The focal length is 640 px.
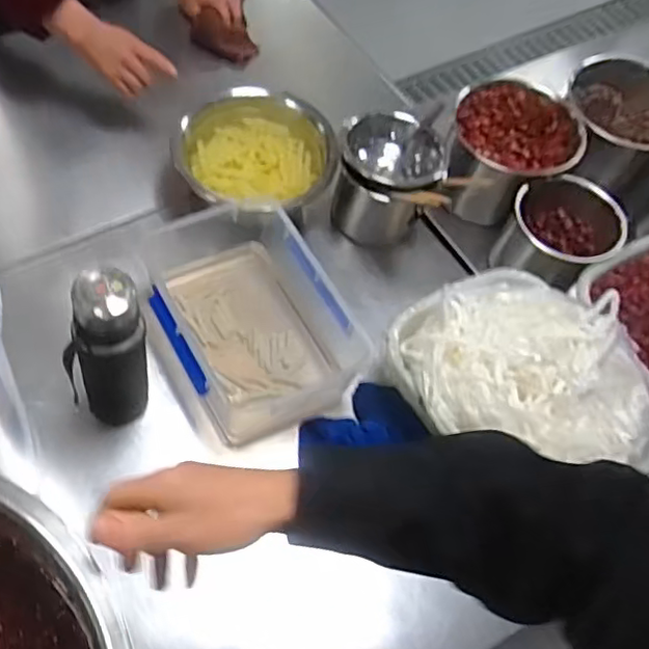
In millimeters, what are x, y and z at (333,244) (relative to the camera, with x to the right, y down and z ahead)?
(3, -119, 1100)

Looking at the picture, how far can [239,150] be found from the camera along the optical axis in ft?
3.547

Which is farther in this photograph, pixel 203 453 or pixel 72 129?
pixel 72 129

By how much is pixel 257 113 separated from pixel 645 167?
0.658 meters

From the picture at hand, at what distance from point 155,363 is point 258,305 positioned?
0.571 feet

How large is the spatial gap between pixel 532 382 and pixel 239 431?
36.1 cm

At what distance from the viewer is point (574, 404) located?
0.802 m

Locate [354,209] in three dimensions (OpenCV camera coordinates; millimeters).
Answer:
(33, -167, 1065)

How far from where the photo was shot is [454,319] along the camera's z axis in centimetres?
85.7

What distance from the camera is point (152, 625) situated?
27.27 inches

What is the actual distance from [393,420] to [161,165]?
0.563 meters

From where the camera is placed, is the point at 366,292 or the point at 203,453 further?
the point at 366,292

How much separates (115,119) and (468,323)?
0.753 meters

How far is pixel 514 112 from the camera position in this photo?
3.818 ft

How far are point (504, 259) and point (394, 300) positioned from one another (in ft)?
0.652

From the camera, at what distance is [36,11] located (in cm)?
100.3

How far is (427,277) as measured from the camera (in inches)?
41.33

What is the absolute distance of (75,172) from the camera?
1.001 metres

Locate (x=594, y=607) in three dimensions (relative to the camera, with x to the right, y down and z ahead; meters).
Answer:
(0.145, 0.158, 0.367)

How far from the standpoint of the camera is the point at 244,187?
1054mm
